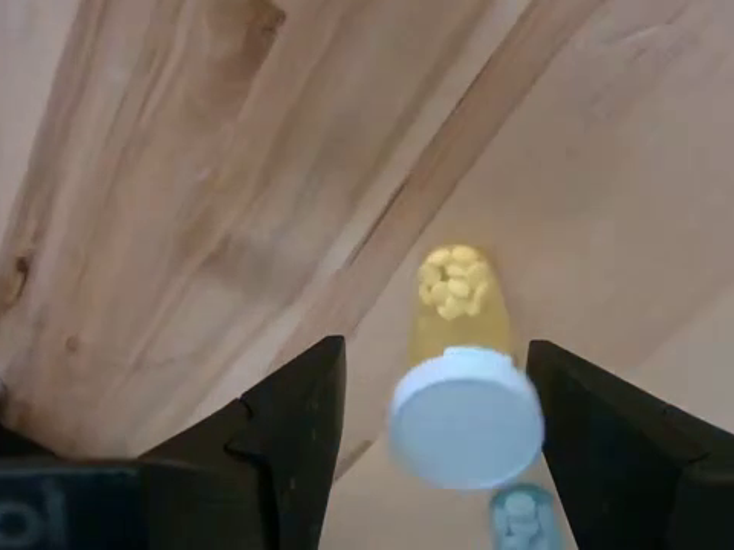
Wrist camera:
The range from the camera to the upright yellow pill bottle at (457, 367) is 82 mm.
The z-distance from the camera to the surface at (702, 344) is 139 mm.
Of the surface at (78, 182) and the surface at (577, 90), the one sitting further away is the surface at (78, 182).
